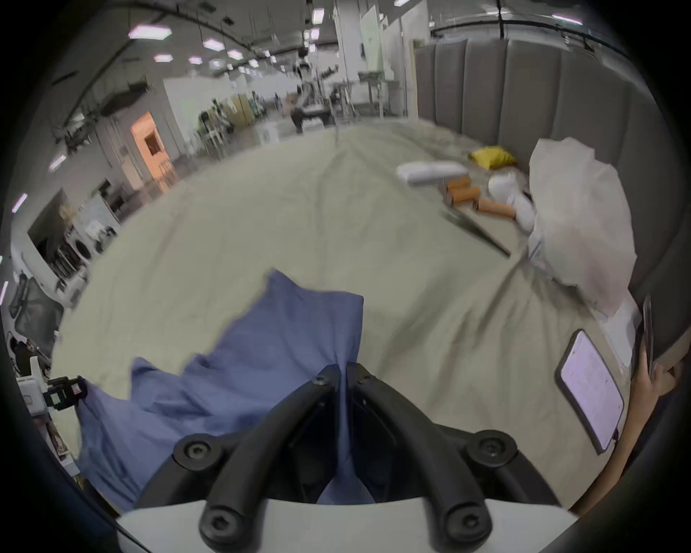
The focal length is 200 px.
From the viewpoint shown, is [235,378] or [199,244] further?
[199,244]

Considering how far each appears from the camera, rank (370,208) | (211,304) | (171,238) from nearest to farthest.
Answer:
(211,304) → (370,208) → (171,238)

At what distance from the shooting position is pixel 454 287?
20.0cm

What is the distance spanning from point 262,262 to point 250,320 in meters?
0.092

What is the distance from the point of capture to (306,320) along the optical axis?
0.181 m

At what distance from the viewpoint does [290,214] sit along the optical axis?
32.1cm

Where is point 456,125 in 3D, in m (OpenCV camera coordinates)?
(0.365, -0.499, 0.489)

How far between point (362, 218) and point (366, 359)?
0.193m

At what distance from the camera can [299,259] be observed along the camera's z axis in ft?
0.835

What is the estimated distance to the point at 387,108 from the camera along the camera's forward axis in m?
2.986

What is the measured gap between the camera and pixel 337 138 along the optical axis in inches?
22.36

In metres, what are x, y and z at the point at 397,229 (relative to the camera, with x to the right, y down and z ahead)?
(0.069, -0.064, 0.263)

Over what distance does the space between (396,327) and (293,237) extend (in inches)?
7.35

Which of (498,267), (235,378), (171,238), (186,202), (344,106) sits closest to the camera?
(235,378)

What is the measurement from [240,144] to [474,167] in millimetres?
4824

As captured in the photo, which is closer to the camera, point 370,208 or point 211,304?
point 211,304

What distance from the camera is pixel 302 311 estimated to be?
189mm

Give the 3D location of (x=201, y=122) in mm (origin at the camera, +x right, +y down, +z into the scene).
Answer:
(-4044, -4314, 3672)

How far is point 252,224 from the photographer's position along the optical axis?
321mm

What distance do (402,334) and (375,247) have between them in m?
0.114

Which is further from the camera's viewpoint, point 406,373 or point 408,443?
point 406,373

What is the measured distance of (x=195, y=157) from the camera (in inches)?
157.47

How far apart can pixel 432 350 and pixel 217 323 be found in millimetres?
237
